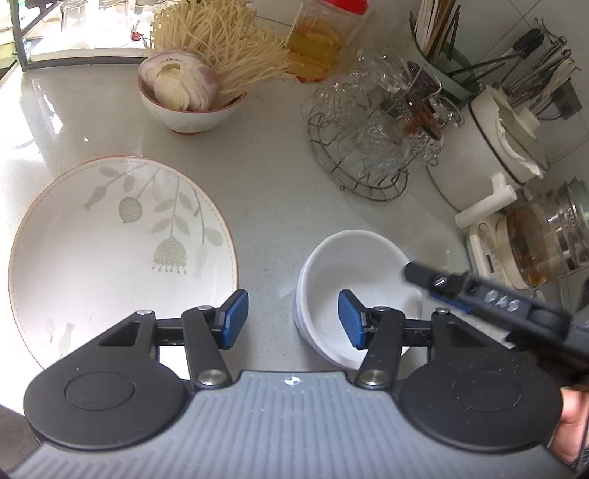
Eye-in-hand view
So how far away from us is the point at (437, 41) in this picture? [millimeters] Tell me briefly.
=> From where the picture was taken, the point at (437, 41) is about 314 mm away.
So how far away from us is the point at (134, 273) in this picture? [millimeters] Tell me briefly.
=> From where the picture was taken, the point at (134, 273) is about 202 mm away.
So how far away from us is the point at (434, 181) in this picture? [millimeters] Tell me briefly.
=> From where the picture was taken, the point at (434, 181) is about 425 mm away.
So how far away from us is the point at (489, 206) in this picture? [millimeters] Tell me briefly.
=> From where the picture was taken, the point at (489, 206) is about 334 mm away.
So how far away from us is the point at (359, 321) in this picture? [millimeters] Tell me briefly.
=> From where the picture was taken, the point at (359, 321) is about 110 mm away.
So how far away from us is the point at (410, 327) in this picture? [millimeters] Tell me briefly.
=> From where the picture was taken, the point at (410, 327) is about 94 mm away.
